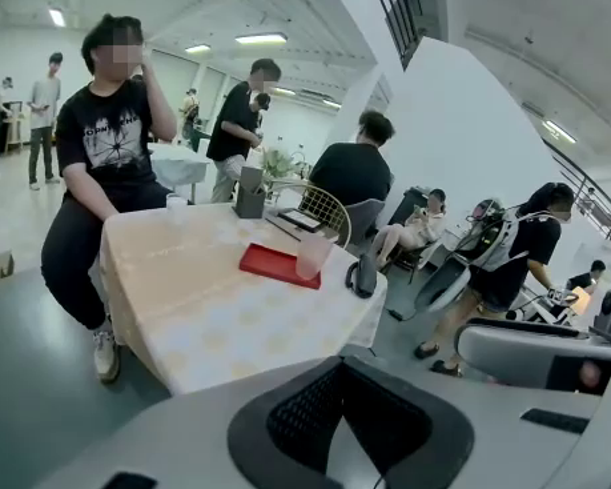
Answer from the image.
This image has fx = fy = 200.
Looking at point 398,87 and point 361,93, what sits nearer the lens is point 361,93.
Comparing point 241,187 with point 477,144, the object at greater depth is point 477,144.
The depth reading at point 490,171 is 7.5 feet.
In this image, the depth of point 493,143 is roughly 7.2 feet.
